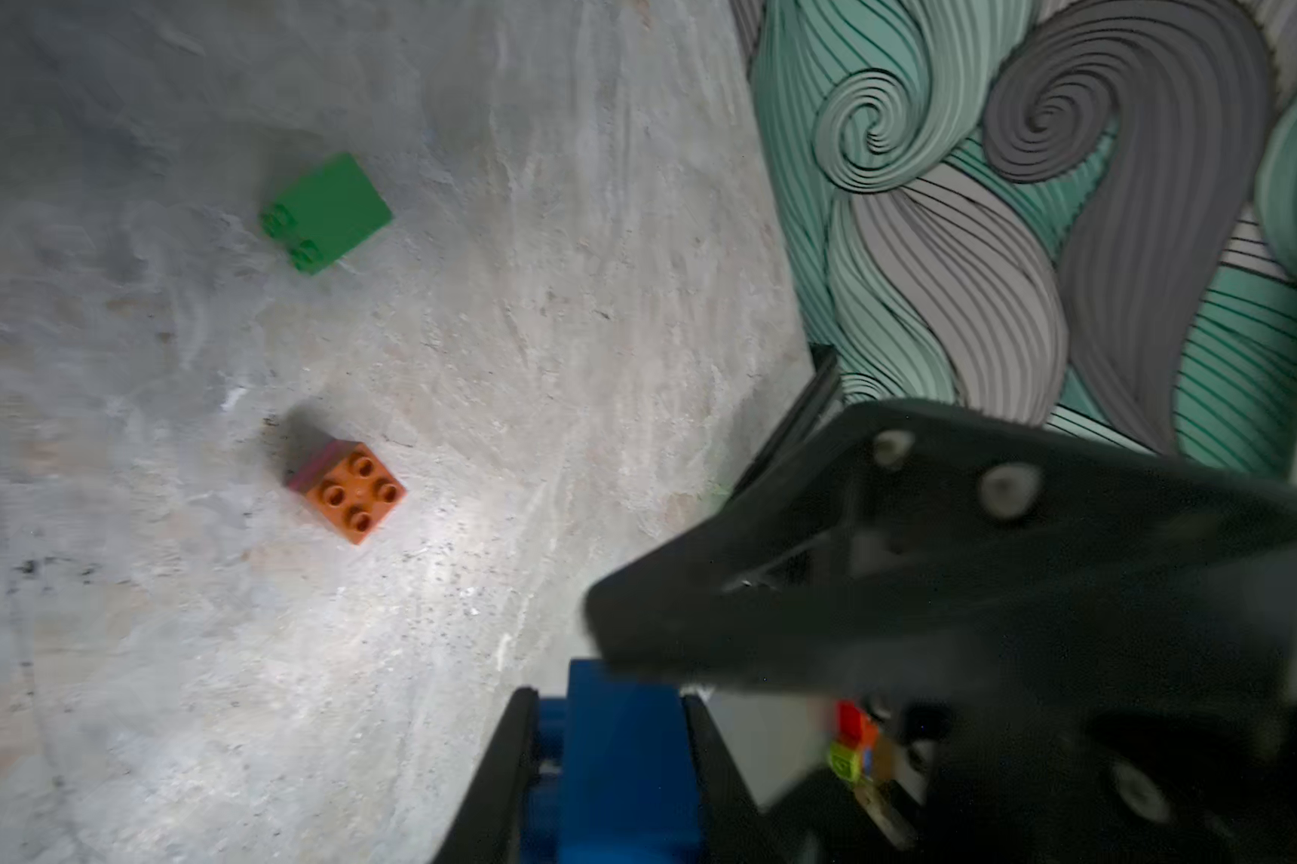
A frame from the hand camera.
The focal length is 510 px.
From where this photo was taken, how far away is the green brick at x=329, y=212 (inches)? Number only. 8.9
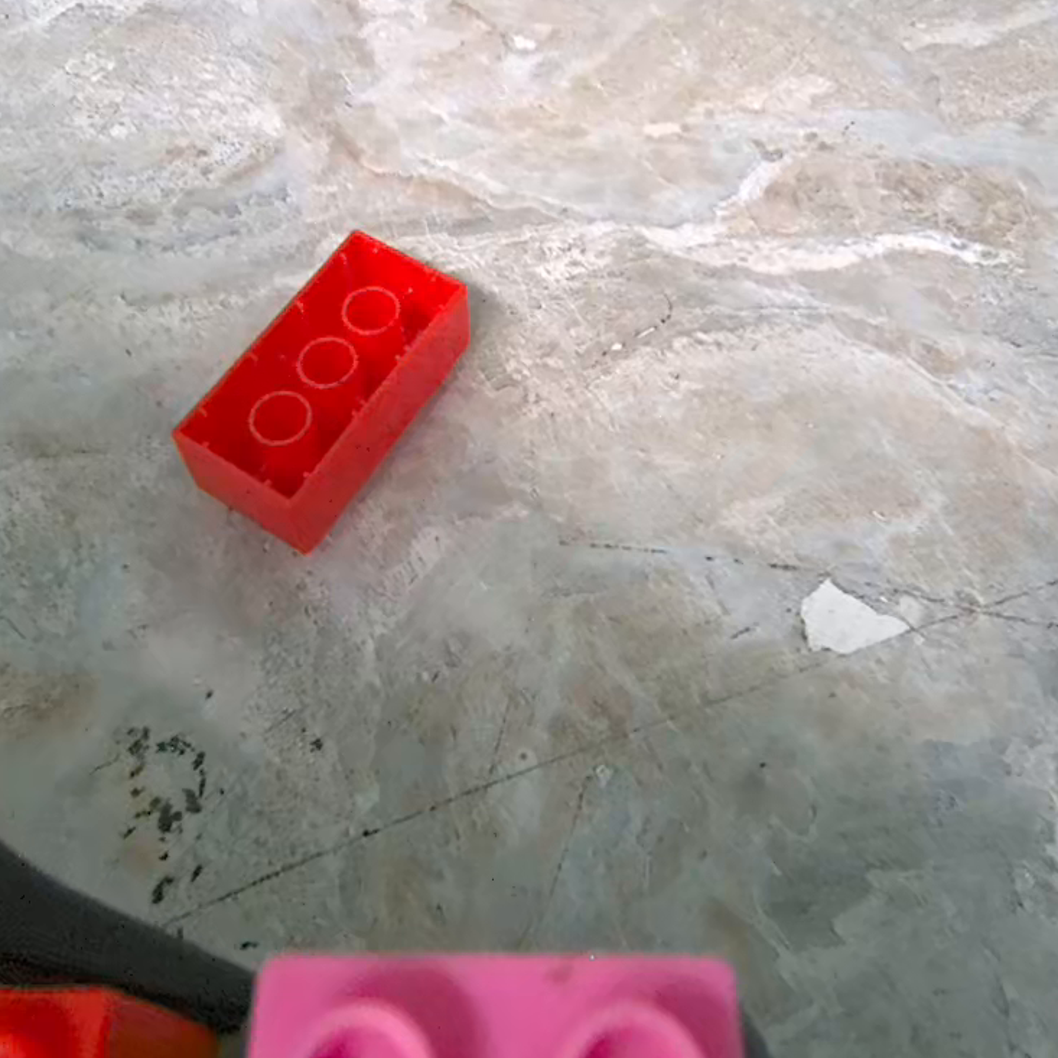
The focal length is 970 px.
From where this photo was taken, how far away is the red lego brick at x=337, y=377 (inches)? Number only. 8.1
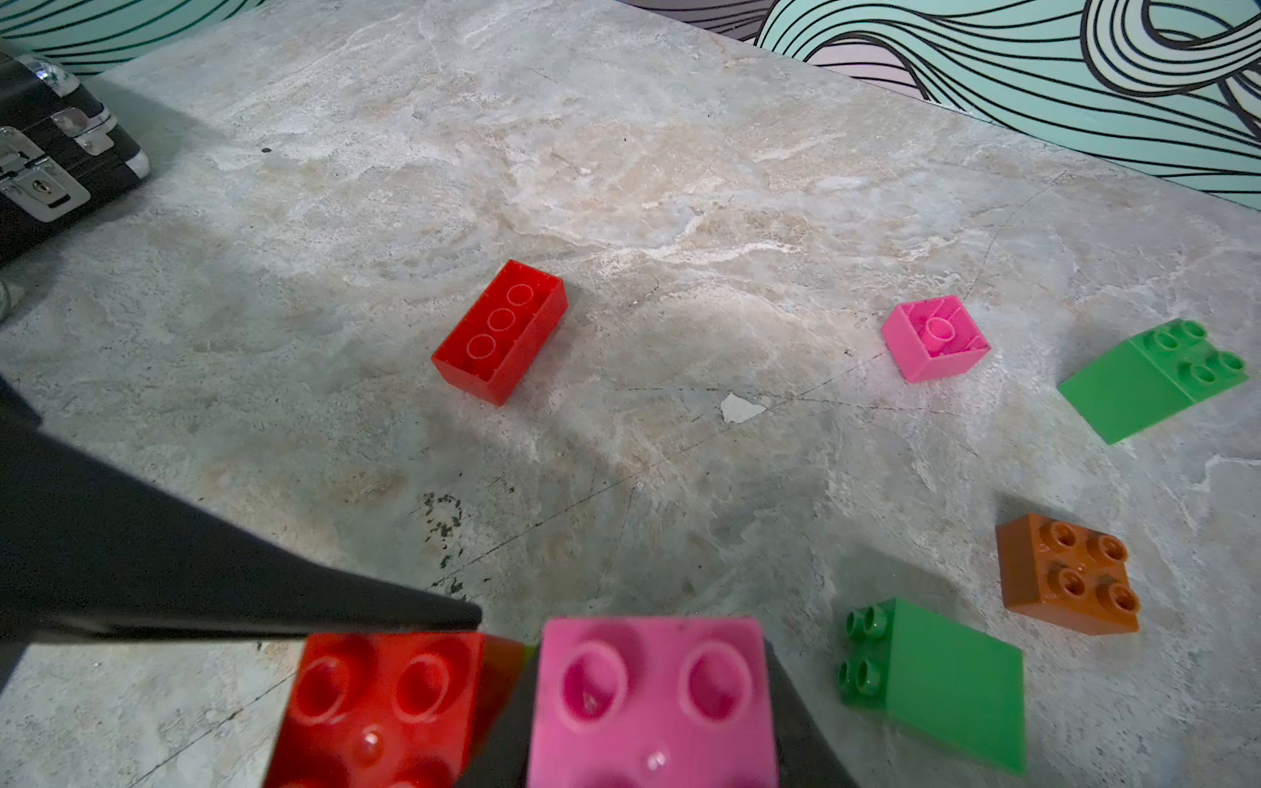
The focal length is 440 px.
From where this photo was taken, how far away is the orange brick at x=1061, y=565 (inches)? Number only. 6.5
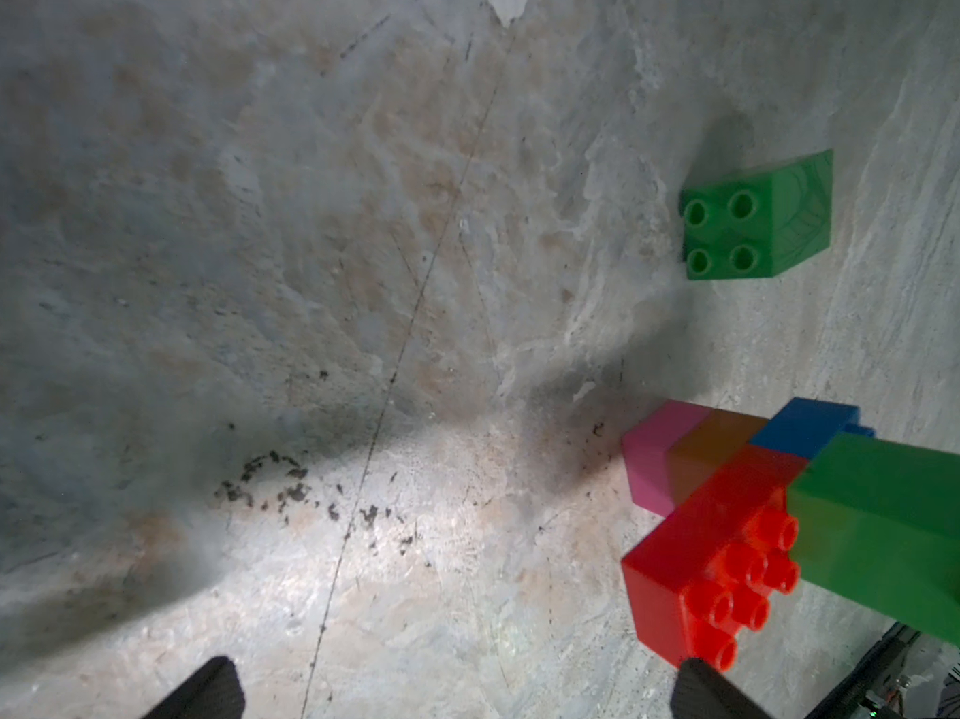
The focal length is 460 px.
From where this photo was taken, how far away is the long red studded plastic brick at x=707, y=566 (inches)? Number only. 4.6
